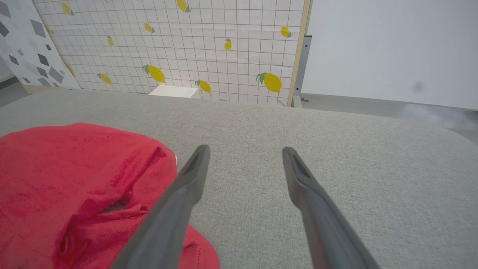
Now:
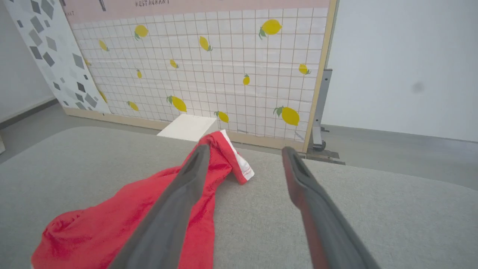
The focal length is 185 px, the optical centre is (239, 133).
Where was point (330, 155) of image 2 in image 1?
hidden
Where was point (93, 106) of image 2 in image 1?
[59, 81]
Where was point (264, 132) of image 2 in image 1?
[247, 101]
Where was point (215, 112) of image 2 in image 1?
[196, 81]
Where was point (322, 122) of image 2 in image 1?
[302, 91]
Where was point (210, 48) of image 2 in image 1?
[188, 9]
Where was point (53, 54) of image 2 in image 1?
[6, 22]
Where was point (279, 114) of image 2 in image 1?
[262, 81]
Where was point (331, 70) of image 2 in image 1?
[310, 36]
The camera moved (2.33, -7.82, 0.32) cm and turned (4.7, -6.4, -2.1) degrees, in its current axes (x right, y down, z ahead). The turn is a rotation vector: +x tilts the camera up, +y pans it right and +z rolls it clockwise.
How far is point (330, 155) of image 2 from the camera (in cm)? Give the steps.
In image 1: hidden, so can't triangulate
Estimated depth ≈ 91.8 cm
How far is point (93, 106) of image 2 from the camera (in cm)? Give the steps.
In image 1: (59, 81)
Lens distortion: too large to triangulate
Estimated depth ≈ 125.8 cm
